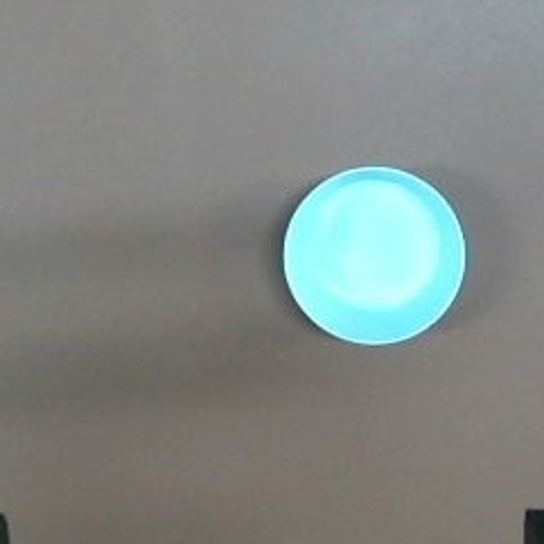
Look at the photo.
**Should a person facing the camera turn right to look at the blue bowl @ (375,258)?**
No.

**Which side of the image, right or left, is farther from the blue bowl @ (375,258)?**
Left.

